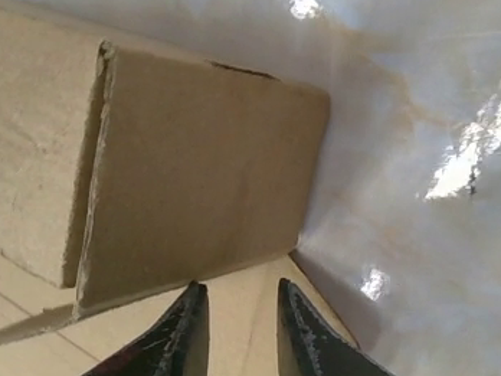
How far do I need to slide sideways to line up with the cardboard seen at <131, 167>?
2.1 centimetres to the left or so.
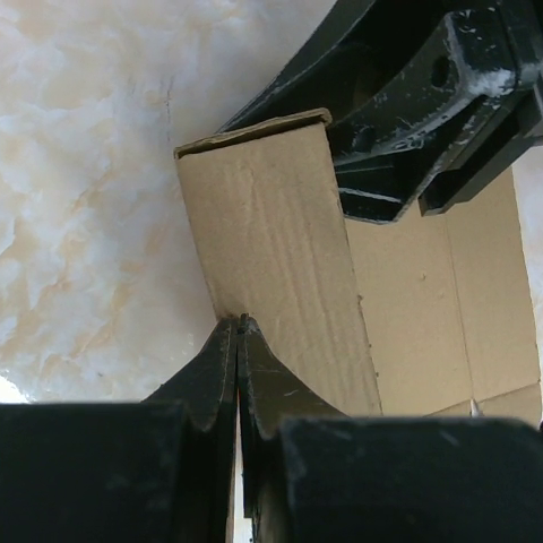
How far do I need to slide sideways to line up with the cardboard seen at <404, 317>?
10.0 centimetres to the right or so.
